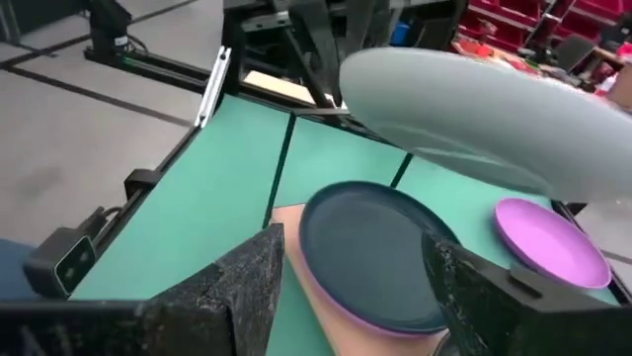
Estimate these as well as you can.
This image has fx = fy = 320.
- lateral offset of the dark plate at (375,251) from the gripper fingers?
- 0.051 m to the right, approximately.
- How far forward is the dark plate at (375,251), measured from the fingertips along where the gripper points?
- Around 0.202 m to go.
